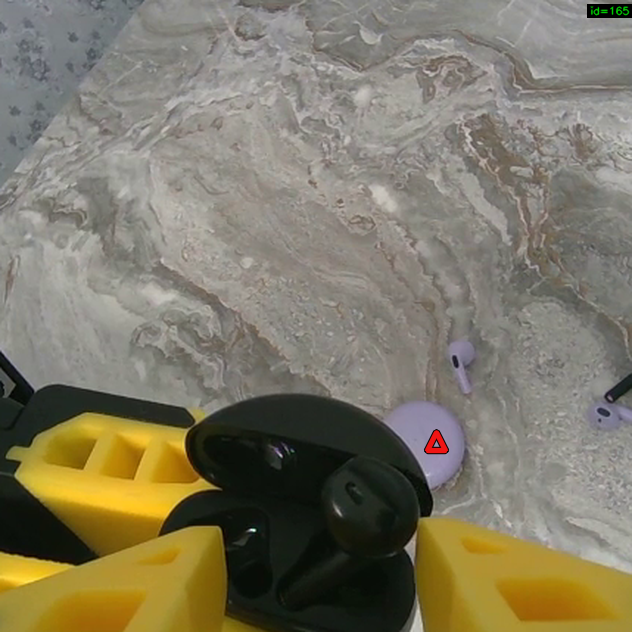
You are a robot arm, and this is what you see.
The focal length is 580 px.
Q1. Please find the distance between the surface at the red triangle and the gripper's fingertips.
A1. Something like 9.1 inches.

